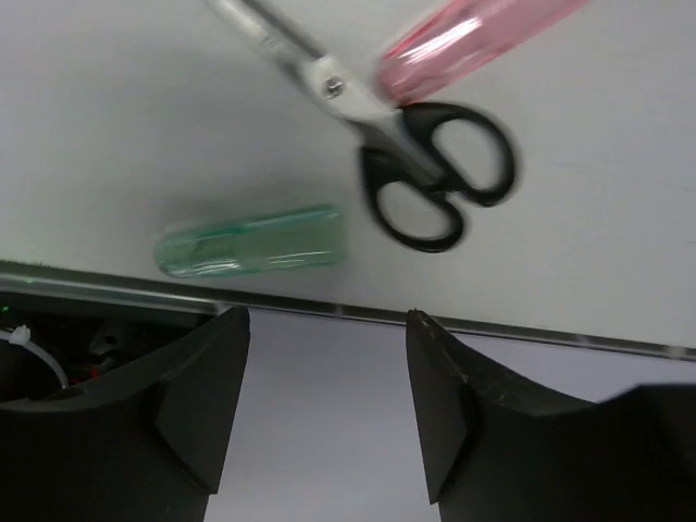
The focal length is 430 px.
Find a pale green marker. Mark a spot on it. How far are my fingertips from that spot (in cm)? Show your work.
Where the fingertips would meet: pixel (324, 313), depth ≈ 14.9 cm
Pale green marker: pixel (248, 243), depth ≈ 18.7 cm
Ahead = object depth - fingertip depth = 18.7 - 14.9 = 3.8 cm
Right of the fingertips ≈ -3.4 cm
Down from the fingertips ≈ -2.6 cm
Distance = √(ahead² + right² + down²) = √(3.8² + (-3.4)² + (-2.6)²) = 5.7 cm
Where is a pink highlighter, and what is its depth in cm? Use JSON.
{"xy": [468, 37], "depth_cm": 14.7}
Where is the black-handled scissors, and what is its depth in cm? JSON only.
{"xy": [430, 179], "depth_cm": 18.2}
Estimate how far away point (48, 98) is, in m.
0.157
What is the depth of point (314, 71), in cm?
15.9
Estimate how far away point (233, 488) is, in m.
0.307
